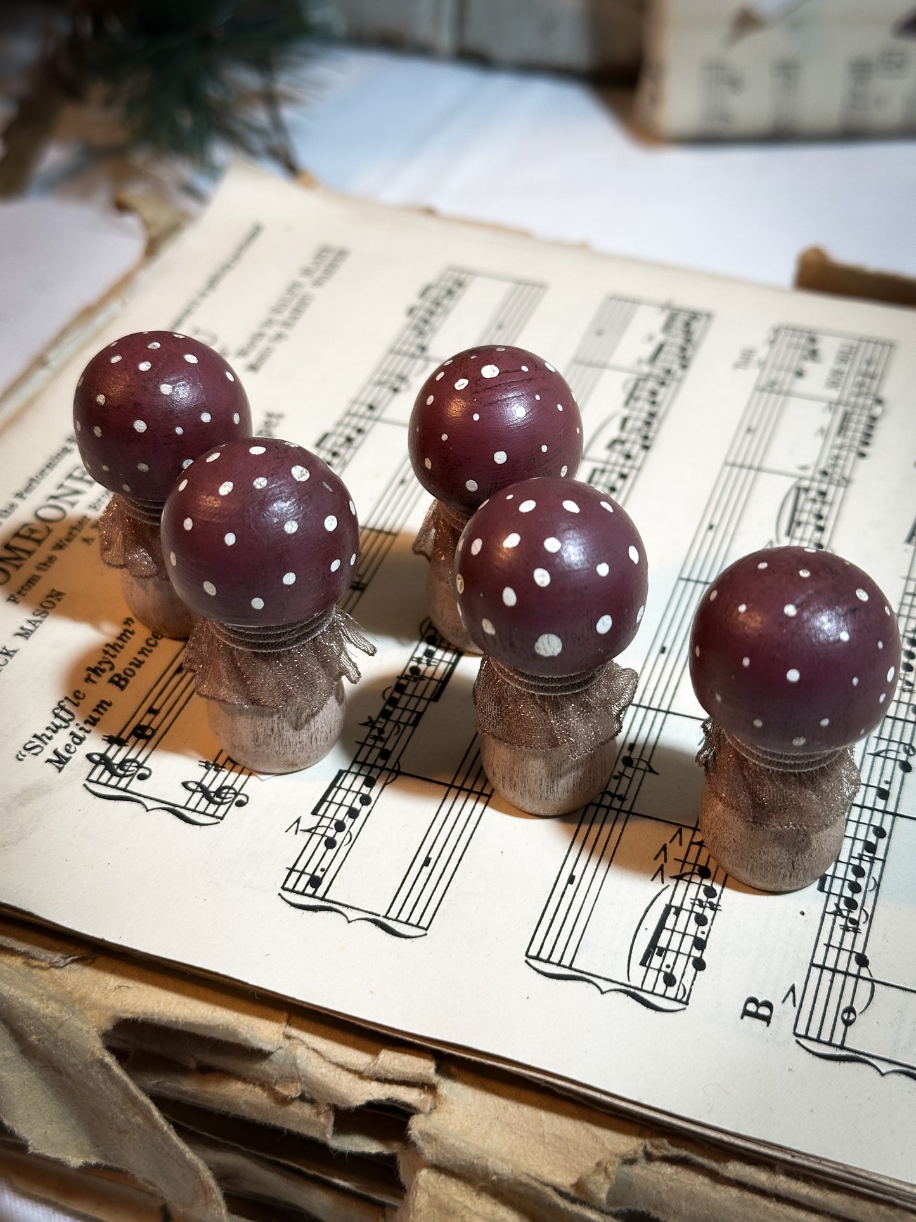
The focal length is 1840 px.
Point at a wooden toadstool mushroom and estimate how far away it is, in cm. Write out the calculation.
Location: (788, 706)
Edges: (766, 890), (807, 548)
Apparent span = √((807 - 766)² + (890 - 548)²) = 344 px
Real span ≈ 5.4 cm
Distance from the camera = focal length · real span / apparent span = 1840 · 5.4 / 344 = 28.9 cm
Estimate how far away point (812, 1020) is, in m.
0.302
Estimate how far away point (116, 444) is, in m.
0.328
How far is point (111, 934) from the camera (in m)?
0.315
